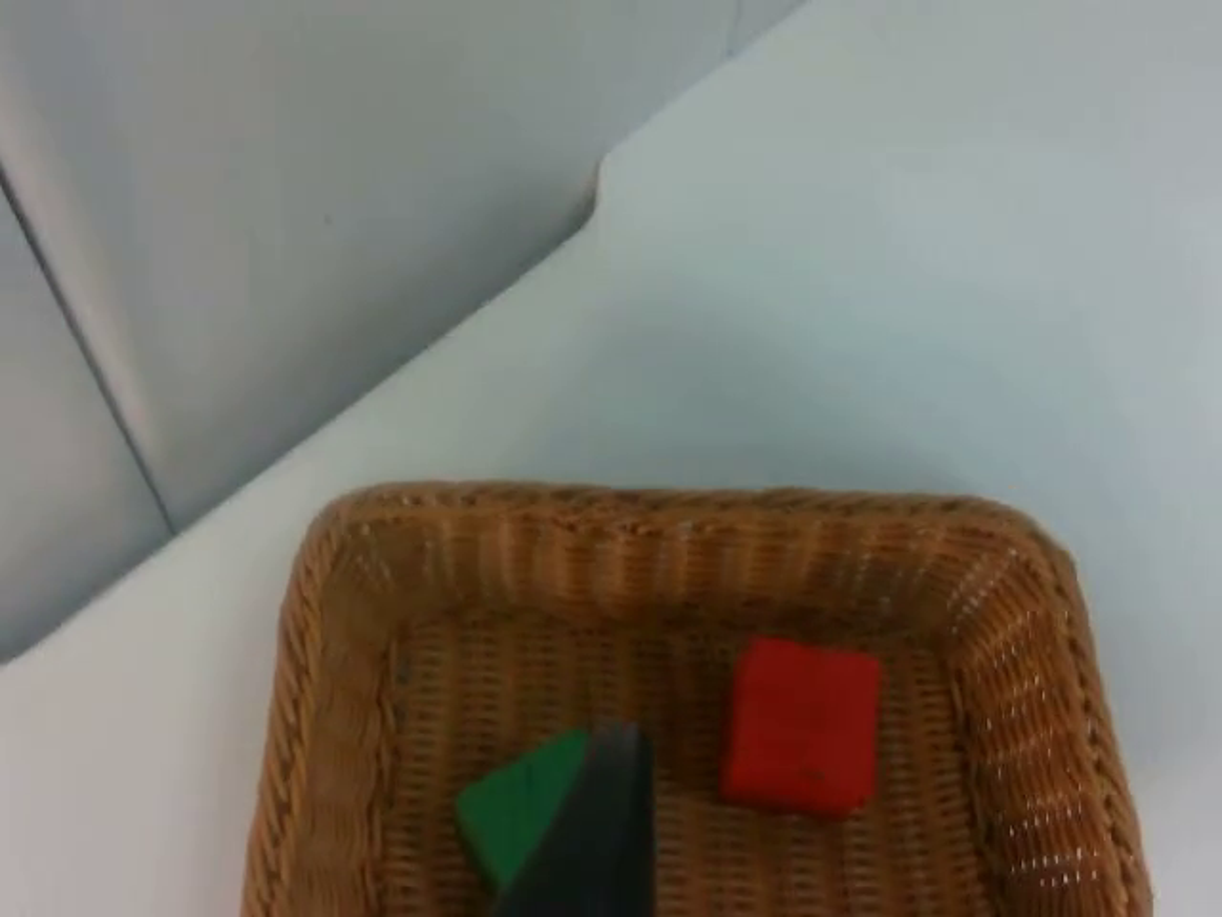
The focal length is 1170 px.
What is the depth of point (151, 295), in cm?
43.2
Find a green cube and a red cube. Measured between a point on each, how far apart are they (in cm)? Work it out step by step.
Green cube: at (506, 810), depth ≈ 38.9 cm
Red cube: at (804, 717), depth ≈ 41.3 cm
Difference in the image plane ≈ 10.6 cm
Depth difference = 41.3 - 38.9 = 2.4 cm
Distance = sqrt(difference in the image plane^2 + depth difference^2) = sqrt(10.6^2 + 2.4^2) = 10.9 cm
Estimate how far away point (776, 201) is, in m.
0.622
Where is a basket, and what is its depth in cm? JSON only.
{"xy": [464, 621], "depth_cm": 47.5}
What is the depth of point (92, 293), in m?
0.409
